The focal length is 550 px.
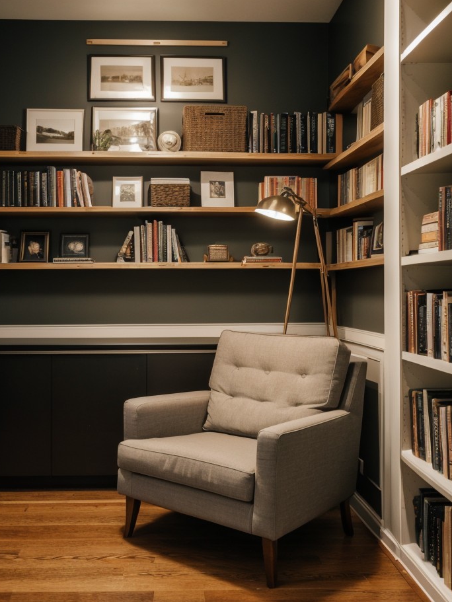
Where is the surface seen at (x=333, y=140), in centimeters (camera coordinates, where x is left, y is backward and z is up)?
(-66, -335, 99)

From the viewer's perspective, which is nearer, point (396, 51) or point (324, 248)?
point (396, 51)

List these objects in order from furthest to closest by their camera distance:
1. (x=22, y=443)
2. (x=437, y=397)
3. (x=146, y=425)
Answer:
(x=22, y=443) > (x=146, y=425) > (x=437, y=397)

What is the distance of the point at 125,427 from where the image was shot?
100 inches

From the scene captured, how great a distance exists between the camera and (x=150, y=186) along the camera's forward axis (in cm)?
336

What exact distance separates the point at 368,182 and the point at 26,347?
207cm

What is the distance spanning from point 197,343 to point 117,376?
0.49 metres

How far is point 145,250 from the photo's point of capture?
3345mm

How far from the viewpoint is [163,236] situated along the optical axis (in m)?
3.35

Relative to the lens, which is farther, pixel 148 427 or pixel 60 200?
pixel 60 200

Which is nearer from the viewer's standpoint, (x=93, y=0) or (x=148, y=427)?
(x=148, y=427)

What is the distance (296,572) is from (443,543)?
23.4 inches

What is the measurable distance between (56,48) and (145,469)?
9.03 feet

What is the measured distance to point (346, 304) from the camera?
3.28 meters

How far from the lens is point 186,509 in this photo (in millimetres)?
2268

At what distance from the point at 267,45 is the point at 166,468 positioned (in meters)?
2.77

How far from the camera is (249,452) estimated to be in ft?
7.50

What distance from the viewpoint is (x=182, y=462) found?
2.23 metres

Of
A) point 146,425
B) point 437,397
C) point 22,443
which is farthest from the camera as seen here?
point 22,443

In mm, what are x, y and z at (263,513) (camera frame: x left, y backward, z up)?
(-138, -2036, -785)

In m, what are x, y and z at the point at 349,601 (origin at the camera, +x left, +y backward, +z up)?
(-0.44, -1.98, -1.08)

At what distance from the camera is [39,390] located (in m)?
3.10

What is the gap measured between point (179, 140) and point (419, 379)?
2.07m
